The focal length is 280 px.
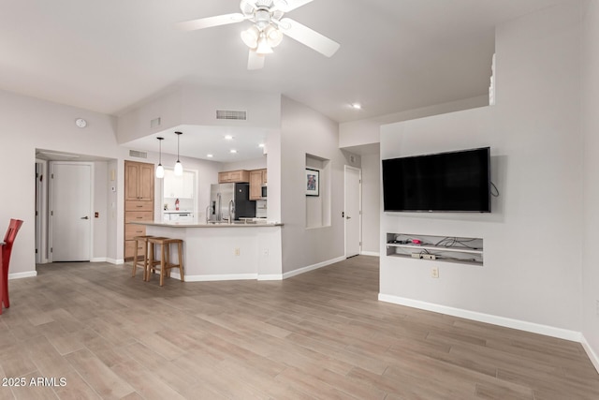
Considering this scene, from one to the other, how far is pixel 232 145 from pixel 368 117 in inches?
113

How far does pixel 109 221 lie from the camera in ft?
20.6

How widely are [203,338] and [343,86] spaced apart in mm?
3822

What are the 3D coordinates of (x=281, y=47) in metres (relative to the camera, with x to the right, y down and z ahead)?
(-0.21, -1.76, 3.29)

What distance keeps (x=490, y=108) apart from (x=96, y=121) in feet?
21.8

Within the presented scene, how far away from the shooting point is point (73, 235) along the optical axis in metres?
6.23

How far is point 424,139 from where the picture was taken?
11.2 feet

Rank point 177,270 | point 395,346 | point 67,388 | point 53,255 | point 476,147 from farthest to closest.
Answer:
point 53,255 > point 177,270 > point 476,147 > point 395,346 > point 67,388

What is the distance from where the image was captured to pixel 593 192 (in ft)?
7.37

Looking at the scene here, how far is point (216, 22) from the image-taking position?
2170 mm

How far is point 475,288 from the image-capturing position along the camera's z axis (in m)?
3.03

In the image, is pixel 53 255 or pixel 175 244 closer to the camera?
pixel 175 244

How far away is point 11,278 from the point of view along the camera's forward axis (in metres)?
4.69

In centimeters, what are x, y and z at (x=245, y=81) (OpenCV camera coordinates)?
(-79, -174, 418)

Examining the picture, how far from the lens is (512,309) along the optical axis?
9.29 feet

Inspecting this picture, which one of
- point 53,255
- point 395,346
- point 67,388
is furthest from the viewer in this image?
point 53,255

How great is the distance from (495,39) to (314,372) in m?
3.65

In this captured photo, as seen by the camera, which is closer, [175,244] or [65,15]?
[65,15]

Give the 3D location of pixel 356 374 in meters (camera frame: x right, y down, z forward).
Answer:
(0.41, 1.25, 2.05)

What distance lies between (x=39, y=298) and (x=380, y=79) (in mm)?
5485

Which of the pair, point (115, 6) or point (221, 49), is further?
point (221, 49)

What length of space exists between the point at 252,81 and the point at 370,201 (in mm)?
4254

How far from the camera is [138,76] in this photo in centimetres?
405
